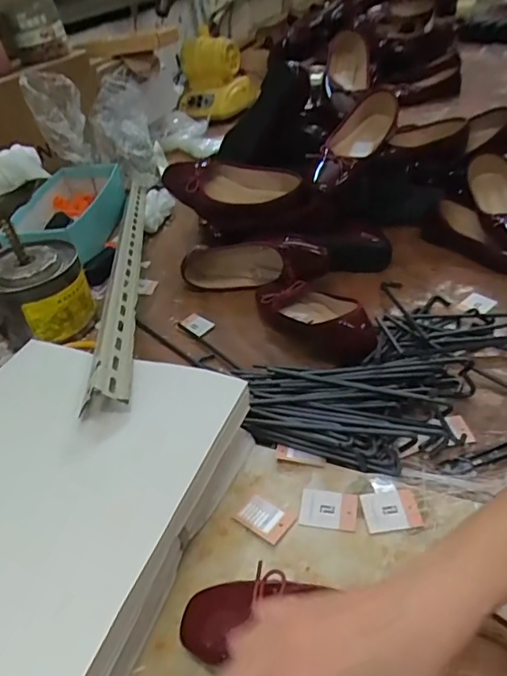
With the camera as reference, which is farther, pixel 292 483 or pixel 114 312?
pixel 114 312

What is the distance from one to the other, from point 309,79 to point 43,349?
598 mm

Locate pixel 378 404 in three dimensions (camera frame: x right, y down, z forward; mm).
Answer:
(136, 73, 563)

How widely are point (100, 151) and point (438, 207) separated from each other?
2.144 ft

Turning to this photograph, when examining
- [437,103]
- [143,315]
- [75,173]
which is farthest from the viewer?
[437,103]

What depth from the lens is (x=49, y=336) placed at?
70.7 cm

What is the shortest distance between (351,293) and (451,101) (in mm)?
794

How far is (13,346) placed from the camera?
73.1cm

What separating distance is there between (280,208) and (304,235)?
6.9cm

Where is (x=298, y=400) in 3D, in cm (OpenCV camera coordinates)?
(5.0, 6.9, 57.3)

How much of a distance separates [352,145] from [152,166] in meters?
0.46

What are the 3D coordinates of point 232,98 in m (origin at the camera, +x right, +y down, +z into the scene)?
(-0.056, -0.635, 1.373)

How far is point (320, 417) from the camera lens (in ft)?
1.82

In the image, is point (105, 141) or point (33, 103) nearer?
point (33, 103)

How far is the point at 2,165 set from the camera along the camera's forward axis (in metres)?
0.60

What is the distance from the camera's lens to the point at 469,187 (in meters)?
0.91

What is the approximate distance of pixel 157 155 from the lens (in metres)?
1.10

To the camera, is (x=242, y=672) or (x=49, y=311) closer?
(x=242, y=672)

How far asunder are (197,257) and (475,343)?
0.43 m

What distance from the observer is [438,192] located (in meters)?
0.91

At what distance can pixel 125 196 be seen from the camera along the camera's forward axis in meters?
1.03

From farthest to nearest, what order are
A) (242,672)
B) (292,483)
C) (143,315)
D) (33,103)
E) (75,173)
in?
(75,173) > (33,103) > (143,315) > (292,483) > (242,672)

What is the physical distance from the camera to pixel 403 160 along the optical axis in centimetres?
84.1
